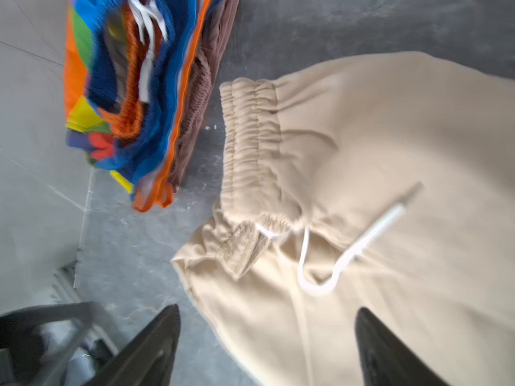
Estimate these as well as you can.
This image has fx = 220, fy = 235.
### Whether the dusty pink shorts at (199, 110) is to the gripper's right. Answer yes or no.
No

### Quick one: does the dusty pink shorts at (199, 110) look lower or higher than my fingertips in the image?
Higher

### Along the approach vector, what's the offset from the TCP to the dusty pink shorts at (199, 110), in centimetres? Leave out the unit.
24.1

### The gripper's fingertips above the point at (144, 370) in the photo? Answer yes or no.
Yes

